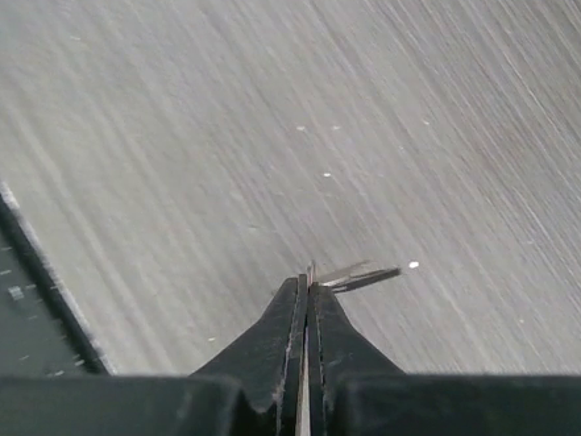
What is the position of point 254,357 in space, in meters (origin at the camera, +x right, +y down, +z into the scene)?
(-0.006, 0.024, 0.089)

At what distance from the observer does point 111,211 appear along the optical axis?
31.3 centimetres

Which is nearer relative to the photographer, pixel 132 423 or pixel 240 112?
pixel 132 423

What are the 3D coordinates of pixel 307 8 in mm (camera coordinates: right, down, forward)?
(12, -140, 347)

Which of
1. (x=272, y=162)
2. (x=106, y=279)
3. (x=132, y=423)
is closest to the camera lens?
(x=132, y=423)

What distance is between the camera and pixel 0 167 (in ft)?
1.02

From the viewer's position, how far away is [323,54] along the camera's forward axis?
34.3cm

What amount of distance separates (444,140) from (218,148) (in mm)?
149

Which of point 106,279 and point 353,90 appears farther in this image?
point 353,90

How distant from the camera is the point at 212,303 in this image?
1.017 feet

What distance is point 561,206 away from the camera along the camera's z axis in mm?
343

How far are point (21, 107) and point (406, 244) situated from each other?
0.25 meters

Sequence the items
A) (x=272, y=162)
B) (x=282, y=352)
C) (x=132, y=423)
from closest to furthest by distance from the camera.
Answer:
(x=132, y=423) < (x=282, y=352) < (x=272, y=162)

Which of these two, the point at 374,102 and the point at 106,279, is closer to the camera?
the point at 106,279

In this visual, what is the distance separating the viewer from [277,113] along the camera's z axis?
333 millimetres

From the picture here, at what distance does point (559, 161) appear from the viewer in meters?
0.35

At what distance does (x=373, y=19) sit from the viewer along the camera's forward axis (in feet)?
1.15

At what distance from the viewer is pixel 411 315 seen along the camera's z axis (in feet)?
1.05

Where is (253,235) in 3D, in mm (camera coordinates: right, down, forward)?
(-22, 11, 319)

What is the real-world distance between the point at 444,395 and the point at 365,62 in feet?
1.10

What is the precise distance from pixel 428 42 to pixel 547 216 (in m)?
0.14

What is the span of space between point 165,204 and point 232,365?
243 millimetres

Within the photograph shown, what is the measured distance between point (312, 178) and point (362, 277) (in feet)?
0.23
